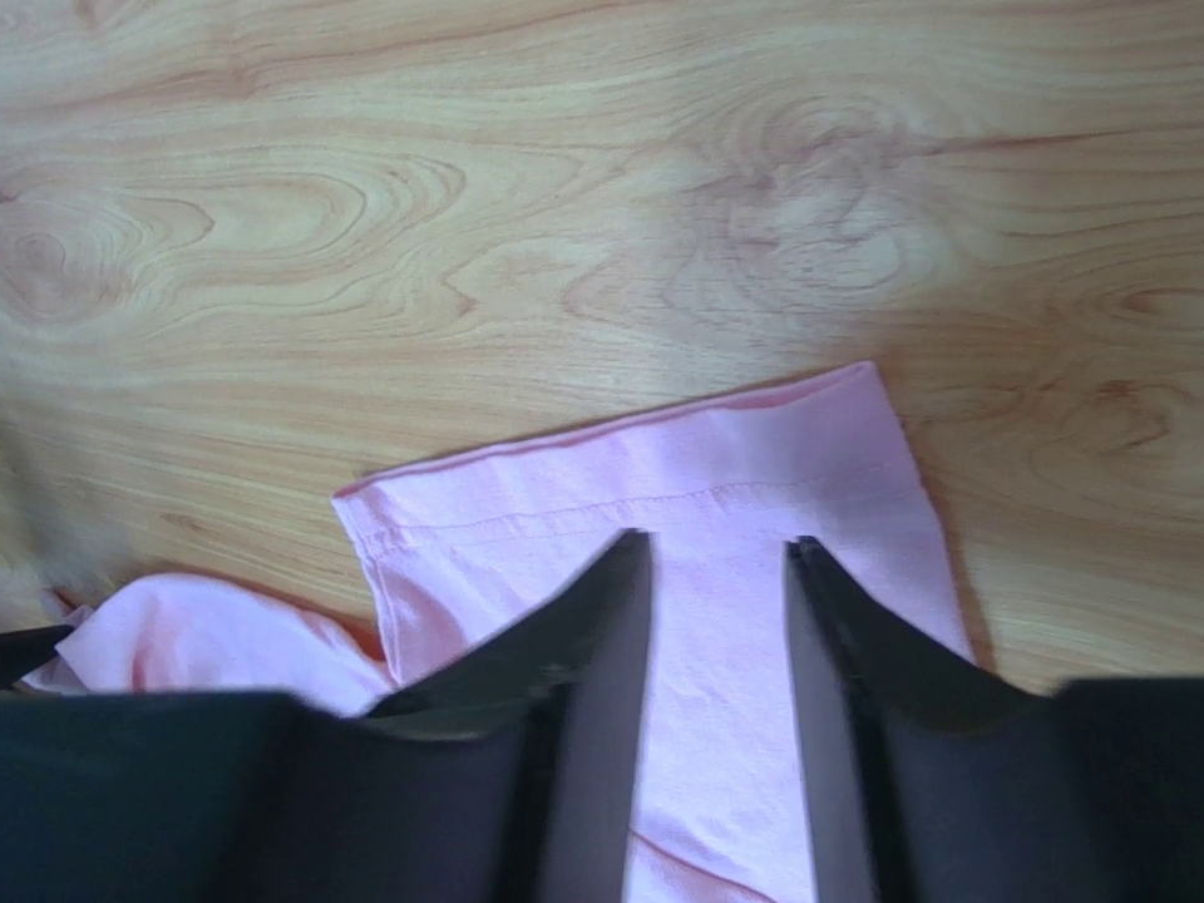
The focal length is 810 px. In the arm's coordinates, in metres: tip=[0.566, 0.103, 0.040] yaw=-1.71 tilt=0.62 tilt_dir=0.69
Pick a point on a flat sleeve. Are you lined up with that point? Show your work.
Flat sleeve: at (718, 470)
Where the gripper would land, going straight down: (755, 498)
Error right in the image ≈ -0.009 m
Error up in the image ≈ 0.005 m
Image right, in the arm's axes = (cos(yaw), sin(yaw)) = (cos(-1.71), sin(-1.71)) = (-0.139, -0.990)
Image up, in the arm's axes = (-sin(yaw), cos(yaw)) = (0.990, -0.139)
Move = error right · image right + error up · image up = -0.009 · (-0.139, -0.990) + 0.005 · (0.990, -0.139) = (0.006, 0.008) m
Target = tip + move = (0.566, 0.103) + (0.006, 0.008) = (0.572, 0.111) m
Length of the move = √(0.006² + 0.008²) = 0.010 m
Lined up (within 0.02 m)? 0.010 < 0.02, so yes
